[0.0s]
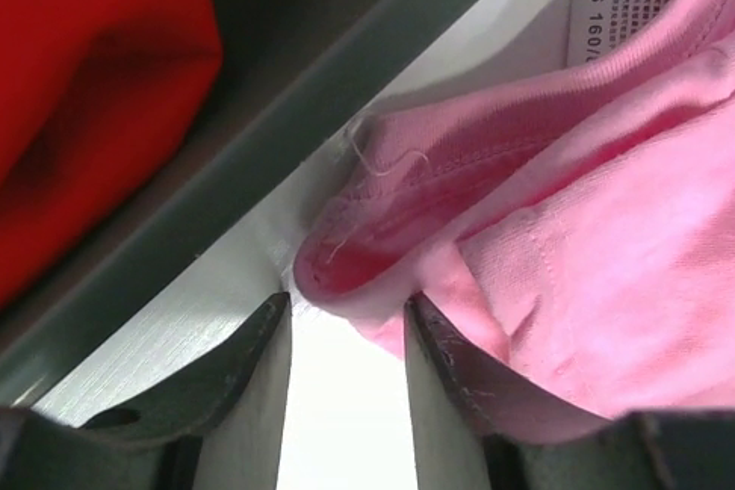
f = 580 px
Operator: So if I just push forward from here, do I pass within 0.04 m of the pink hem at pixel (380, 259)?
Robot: yes
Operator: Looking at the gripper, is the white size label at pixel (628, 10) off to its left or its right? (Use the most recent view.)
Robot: right
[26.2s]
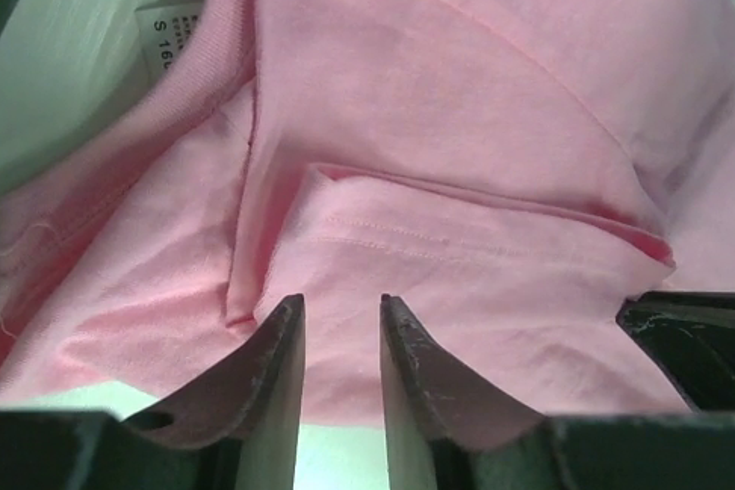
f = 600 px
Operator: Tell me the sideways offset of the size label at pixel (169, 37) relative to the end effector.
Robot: left: 0.041 m
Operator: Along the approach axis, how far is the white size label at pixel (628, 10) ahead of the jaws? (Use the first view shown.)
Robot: 0.038 m
